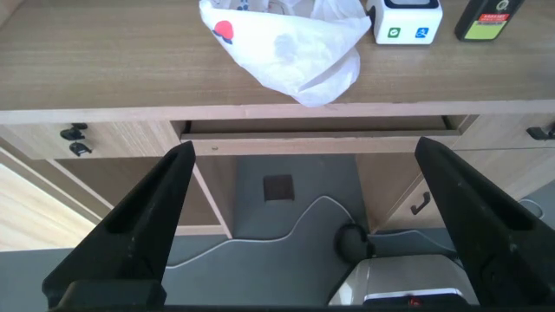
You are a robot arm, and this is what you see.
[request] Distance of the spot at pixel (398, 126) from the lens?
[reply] About 52.3 centimeters.
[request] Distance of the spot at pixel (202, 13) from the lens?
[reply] About 34.6 centimeters.
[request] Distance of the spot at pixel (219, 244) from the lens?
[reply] About 101.8 centimeters.
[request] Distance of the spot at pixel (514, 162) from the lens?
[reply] About 61.4 centimeters.
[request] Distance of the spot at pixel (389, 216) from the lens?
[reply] About 85.7 centimeters.
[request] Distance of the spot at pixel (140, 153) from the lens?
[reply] About 53.2 centimeters.
